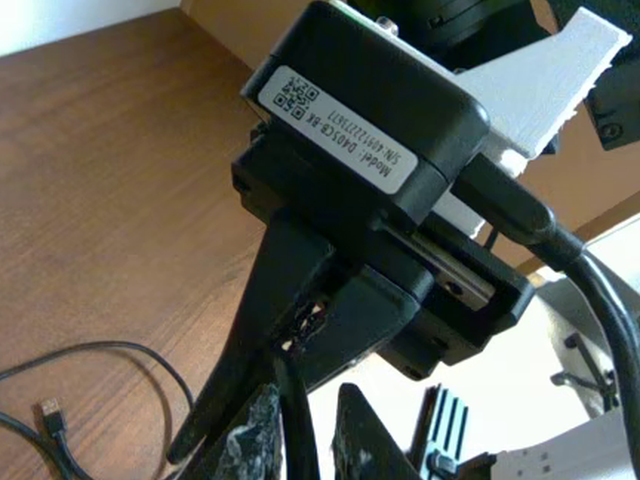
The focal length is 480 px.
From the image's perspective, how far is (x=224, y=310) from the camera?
58.6cm

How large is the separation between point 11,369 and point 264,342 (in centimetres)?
40.2

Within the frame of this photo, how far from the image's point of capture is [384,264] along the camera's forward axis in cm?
14.1

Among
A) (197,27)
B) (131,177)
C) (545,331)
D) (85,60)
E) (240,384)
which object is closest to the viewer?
(240,384)

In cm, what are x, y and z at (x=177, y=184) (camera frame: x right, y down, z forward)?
(-19.7, -7.7, 66.1)

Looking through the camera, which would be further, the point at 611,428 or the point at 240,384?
the point at 611,428

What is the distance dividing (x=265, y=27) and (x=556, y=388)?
7.079ft

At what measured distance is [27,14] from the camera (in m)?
0.615

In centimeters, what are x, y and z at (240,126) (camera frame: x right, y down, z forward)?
(-13.3, -19.1, 80.8)

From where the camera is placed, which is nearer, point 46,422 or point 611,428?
point 611,428

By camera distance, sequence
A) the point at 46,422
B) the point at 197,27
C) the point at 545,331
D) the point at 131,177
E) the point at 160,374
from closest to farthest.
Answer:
the point at 46,422 → the point at 160,374 → the point at 131,177 → the point at 197,27 → the point at 545,331

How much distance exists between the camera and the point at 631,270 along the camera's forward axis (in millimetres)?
2419

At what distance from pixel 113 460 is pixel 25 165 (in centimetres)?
34.8

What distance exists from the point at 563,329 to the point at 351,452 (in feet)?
9.652

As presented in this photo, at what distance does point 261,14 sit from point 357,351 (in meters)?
0.873

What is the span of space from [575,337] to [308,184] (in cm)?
290.8

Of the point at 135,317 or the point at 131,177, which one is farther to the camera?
the point at 131,177

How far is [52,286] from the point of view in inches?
19.38

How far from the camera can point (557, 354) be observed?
2468mm

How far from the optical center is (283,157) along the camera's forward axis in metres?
0.147

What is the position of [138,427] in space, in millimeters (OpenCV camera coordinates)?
(-174, 180, 459)

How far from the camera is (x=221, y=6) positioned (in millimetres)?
899

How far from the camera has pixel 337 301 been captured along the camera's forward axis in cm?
13.9
